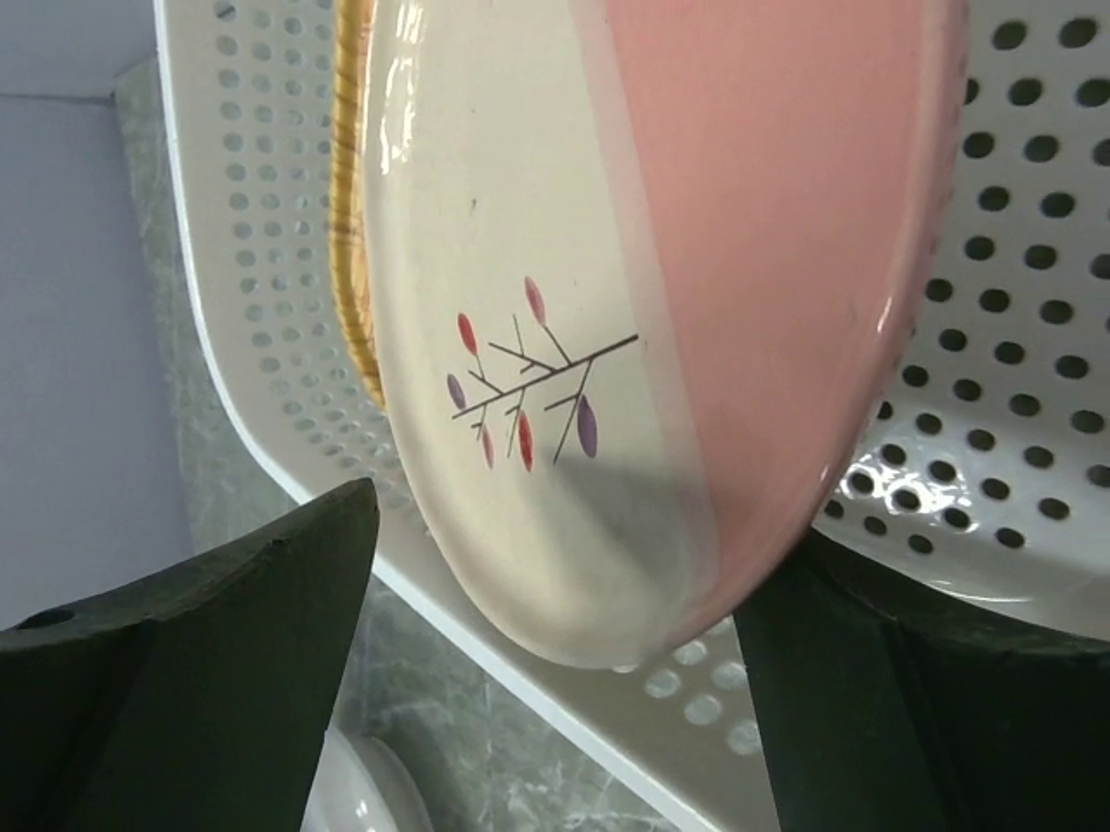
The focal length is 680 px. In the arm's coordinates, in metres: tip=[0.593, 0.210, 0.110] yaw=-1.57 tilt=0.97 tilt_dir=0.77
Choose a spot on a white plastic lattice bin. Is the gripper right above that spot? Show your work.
White plastic lattice bin: at (977, 486)
Going straight down, the gripper lands at: (556, 492)
Offset right in the picture ≈ 0.063 m
Offset up in the picture ≈ -0.003 m
Picture right, in the arm's axes = (cos(yaw), sin(yaw)) = (cos(-1.57), sin(-1.57)) = (0.001, -1.000)
Picture up, in the arm's axes = (-sin(yaw), cos(yaw)) = (1.000, 0.001)
Move = offset right × picture right + offset up × picture up = 0.063 × (0.001, -1.000) + (-0.003) × (1.000, 0.001) = (-0.003, -0.063) m
New position = tip + move = (0.593, 0.210) + (-0.003, -0.063) = (0.590, 0.147) m
Distance to move = √((-0.003)² + (-0.063)²) = 0.063 m
Lined up (within 0.02 m)? 0.063 ≥ 0.02, so no
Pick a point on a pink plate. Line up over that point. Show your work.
Pink plate: at (696, 250)
Going straight down, the gripper lands at: (556, 492)
Offset right in the picture ≈ 0.041 m
Offset up in the picture ≈ 0.053 m
Picture right, in the arm's axes = (cos(yaw), sin(yaw)) = (cos(-1.57), sin(-1.57)) = (0.001, -1.000)
Picture up, in the arm's axes = (-sin(yaw), cos(yaw)) = (1.000, 0.001)
Move = offset right × picture right + offset up × picture up = 0.041 × (0.001, -1.000) + 0.053 × (1.000, 0.001) = (0.053, -0.041) m
New position = tip + move = (0.593, 0.210) + (0.053, -0.041) = (0.646, 0.169) m
Distance to move = √(0.053² + (-0.041)²) = 0.067 m
Lined up to begin with (within 0.02 m)? 0.067 ≥ 0.02, so no
